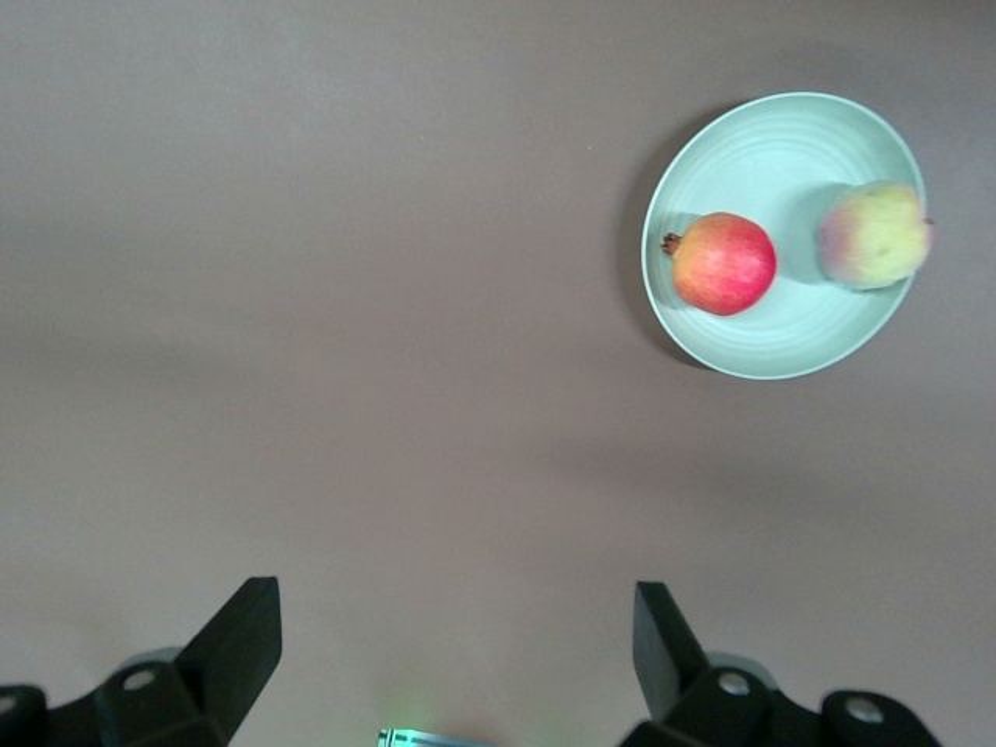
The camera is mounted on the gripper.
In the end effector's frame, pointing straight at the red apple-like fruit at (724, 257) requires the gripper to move up.
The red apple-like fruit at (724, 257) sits 35.2 cm from the gripper's fingertips.
